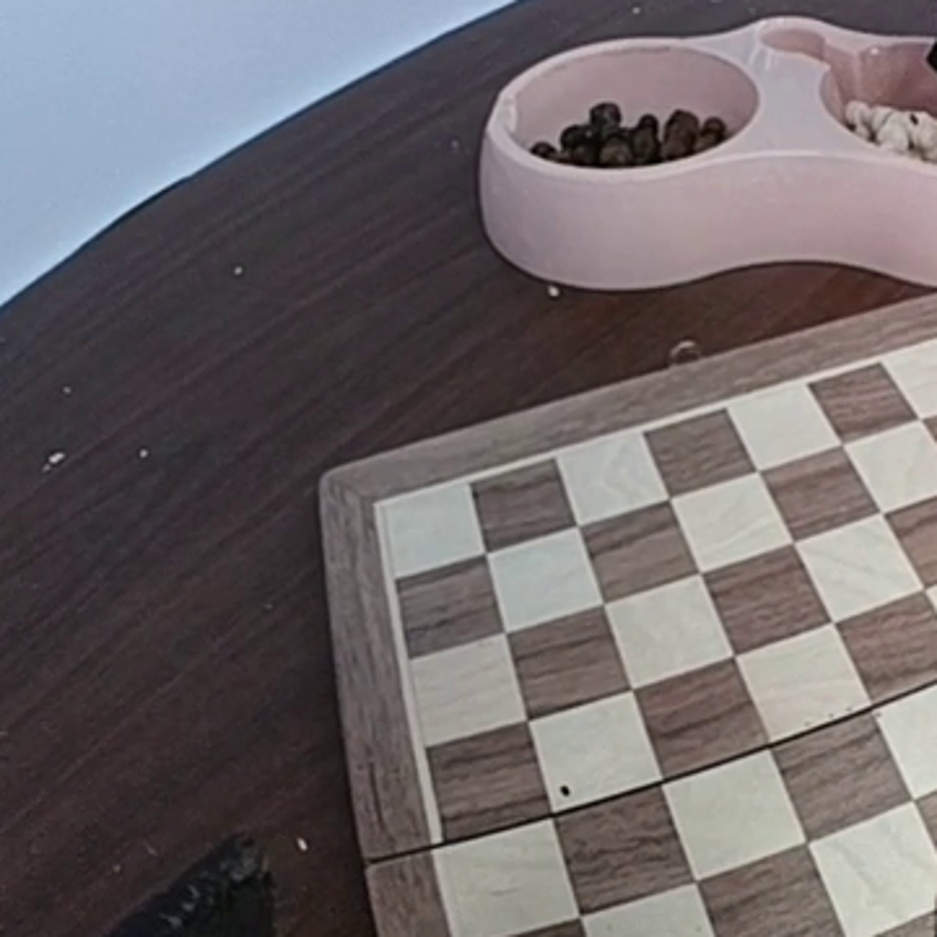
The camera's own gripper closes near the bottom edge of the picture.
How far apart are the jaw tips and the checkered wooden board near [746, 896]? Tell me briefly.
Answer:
Something like 128 millimetres.
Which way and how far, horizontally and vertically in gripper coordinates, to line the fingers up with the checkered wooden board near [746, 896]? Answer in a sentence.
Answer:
Move the gripper 35 millimetres to the right and 99 millimetres down.
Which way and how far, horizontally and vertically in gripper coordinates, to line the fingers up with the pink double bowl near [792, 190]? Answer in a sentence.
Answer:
Aligning the claw with the pink double bowl near [792, 190] in gripper coordinates takes 78 millimetres to the right and 38 millimetres up.
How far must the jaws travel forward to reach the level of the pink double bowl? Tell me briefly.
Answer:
310 millimetres in the pointing direction.
